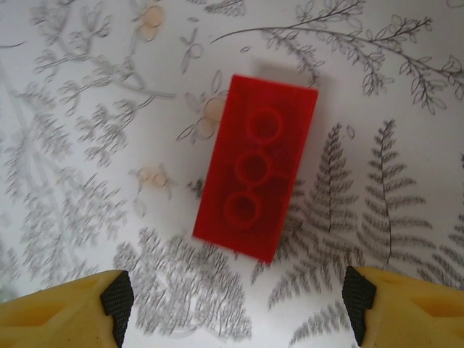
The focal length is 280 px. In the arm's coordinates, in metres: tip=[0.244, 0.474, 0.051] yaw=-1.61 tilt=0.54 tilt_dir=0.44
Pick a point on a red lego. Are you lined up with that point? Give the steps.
Red lego: pixel (268, 115)
Spot straight below the gripper: (257, 256)
Error right in the image ≈ 0.011 m
Error up in the image ≈ 0.056 m
Image right, in the arm's axes = (cos(yaw), sin(yaw)) = (cos(-1.61), sin(-1.61)) = (-0.039, -0.999)
Image up, in the arm's axes = (-sin(yaw), cos(yaw)) = (0.999, -0.039)
Move = error right × image right + error up × image up = 0.011 × (-0.039, -0.999) + 0.056 × (0.999, -0.039) = (0.056, -0.013) m
Target = tip + move = (0.244, 0.474) + (0.056, -0.013) = (0.300, 0.461) m
Distance to move = √(0.056² + (-0.013)²) = 0.057 m
Lined up (within 0.02 m)? 0.057 ≥ 0.02, so no
